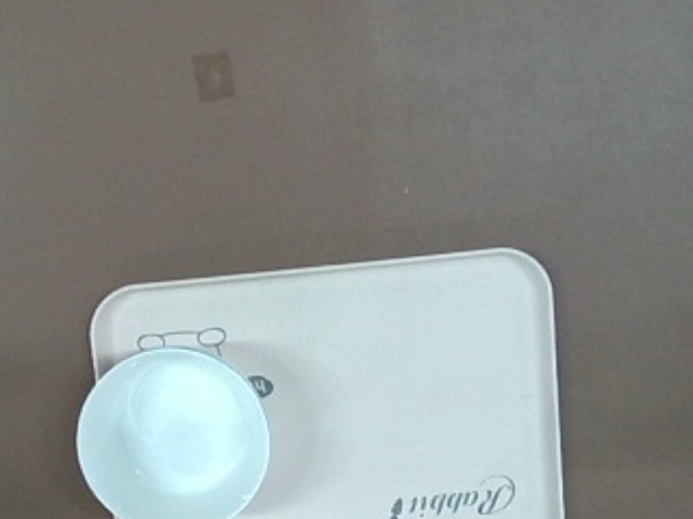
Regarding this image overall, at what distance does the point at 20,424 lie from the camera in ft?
1.796

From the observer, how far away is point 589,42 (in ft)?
1.878

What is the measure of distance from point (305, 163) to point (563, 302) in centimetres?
19.5

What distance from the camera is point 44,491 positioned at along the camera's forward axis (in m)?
0.552

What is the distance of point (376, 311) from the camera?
22.32 inches

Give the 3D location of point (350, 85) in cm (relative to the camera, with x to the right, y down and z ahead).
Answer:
(0.1, -11.1, 55.8)

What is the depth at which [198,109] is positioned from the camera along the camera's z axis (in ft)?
1.801

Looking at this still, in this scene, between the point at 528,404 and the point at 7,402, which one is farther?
the point at 528,404

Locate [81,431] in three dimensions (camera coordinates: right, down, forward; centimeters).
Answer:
(-16.3, 10.5, 49.8)

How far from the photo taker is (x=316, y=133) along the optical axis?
0.558 m

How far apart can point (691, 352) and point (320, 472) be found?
0.262m

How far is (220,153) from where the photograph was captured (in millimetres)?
552

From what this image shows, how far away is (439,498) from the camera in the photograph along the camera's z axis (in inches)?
22.80

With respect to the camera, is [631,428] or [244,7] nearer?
[244,7]

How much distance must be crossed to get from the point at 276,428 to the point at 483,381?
0.142 m

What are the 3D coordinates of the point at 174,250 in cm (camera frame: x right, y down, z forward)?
(-11.4, -0.6, 55.2)

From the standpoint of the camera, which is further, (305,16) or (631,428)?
(631,428)

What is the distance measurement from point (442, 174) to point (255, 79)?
0.136 meters

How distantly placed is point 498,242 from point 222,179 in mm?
186

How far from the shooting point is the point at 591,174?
578 mm

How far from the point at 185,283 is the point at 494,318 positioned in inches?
8.12
